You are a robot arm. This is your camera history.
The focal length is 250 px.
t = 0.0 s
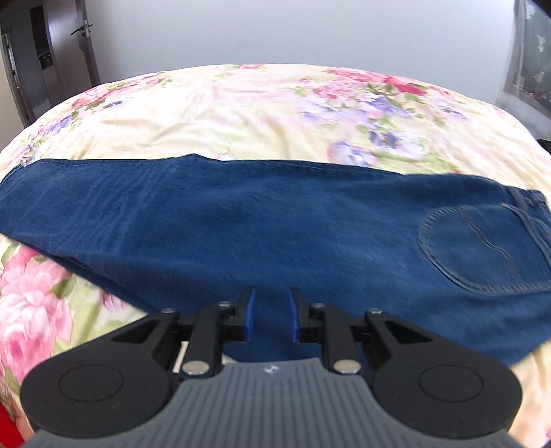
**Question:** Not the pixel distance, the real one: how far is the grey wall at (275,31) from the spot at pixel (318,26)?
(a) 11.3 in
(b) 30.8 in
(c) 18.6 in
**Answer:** (a)

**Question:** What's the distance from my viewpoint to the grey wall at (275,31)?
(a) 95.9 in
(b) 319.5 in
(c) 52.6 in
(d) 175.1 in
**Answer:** (c)

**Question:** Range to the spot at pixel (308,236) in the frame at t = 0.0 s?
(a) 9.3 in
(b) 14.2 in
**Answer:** (a)

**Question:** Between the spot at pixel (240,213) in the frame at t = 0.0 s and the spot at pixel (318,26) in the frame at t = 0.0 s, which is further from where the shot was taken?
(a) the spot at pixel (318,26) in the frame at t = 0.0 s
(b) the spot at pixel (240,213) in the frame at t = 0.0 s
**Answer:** (a)

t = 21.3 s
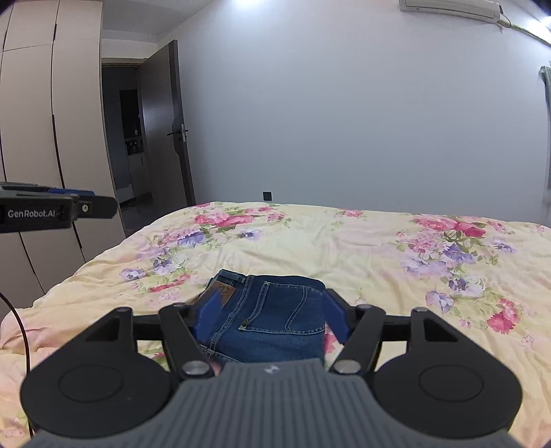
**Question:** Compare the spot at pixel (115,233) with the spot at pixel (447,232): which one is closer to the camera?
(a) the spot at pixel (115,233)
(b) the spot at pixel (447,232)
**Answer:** (b)

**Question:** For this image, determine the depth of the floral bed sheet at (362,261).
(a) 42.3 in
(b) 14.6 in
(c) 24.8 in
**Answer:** (c)

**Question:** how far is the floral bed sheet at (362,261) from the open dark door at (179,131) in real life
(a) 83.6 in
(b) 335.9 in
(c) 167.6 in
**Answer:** (a)

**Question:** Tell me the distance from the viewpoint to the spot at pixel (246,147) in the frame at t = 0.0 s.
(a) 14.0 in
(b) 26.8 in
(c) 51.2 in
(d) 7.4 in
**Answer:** (a)

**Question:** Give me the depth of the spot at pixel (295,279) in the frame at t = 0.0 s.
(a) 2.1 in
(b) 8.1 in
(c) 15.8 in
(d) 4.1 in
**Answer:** (b)

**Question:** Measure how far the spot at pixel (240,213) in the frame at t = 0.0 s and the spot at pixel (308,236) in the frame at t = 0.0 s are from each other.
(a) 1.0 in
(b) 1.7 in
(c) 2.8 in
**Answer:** (c)

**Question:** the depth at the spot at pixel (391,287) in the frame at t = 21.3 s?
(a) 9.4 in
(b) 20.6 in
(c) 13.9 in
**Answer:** (b)

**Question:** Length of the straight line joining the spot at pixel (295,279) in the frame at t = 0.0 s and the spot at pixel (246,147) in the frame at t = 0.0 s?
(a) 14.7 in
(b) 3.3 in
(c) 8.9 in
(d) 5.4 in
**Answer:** (c)

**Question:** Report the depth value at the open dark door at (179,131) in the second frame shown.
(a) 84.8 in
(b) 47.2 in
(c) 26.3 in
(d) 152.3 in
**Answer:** (a)

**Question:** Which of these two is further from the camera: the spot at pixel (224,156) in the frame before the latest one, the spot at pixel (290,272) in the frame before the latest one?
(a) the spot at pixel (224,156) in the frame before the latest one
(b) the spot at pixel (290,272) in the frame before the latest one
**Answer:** (a)

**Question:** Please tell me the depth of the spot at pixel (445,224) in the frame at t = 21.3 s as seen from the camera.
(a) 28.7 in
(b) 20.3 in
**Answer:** (a)

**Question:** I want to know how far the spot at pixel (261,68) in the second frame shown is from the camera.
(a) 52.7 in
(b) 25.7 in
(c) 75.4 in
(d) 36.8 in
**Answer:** (c)

